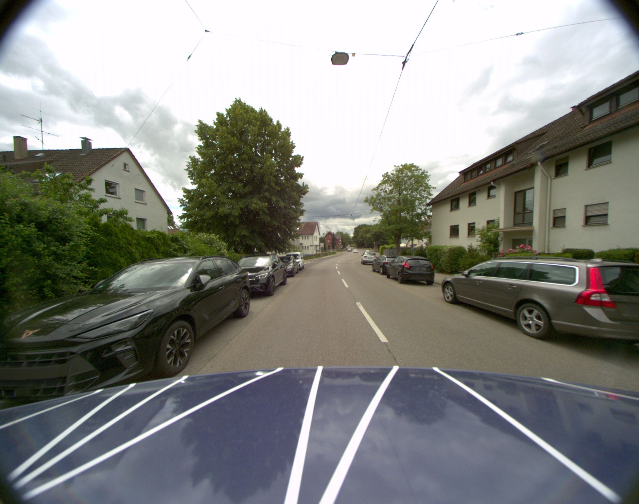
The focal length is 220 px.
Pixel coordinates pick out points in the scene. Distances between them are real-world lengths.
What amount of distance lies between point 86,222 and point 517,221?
2265 cm

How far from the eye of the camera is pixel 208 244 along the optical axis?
12.6 metres

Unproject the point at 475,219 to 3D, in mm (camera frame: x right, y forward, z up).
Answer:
(13543, 19677, 3038)

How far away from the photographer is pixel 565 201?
1181 cm

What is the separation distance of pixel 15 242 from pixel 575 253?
18.2m

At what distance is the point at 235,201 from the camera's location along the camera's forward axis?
18480 millimetres

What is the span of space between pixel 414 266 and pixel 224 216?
15.7 meters

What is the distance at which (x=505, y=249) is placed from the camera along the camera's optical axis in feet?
50.3

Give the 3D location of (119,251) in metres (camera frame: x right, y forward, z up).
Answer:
(-6.45, 7.20, 0.10)

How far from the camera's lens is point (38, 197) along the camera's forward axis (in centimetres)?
505

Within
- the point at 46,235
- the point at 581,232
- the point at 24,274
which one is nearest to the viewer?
the point at 24,274

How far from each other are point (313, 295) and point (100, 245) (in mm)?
6909

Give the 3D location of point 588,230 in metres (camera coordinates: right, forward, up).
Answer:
(12.84, 10.75, 1.13)

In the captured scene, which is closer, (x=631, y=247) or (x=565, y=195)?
(x=631, y=247)

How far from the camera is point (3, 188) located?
15.2 feet

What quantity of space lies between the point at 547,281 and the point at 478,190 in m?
18.5

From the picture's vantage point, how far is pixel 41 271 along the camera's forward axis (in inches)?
189

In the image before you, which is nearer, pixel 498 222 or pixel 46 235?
pixel 46 235

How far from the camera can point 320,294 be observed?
28.9ft

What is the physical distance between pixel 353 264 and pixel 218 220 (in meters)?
17.3

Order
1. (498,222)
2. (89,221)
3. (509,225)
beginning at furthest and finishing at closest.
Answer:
(498,222)
(509,225)
(89,221)

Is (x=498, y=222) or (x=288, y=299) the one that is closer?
(x=288, y=299)

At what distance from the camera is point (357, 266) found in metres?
25.5
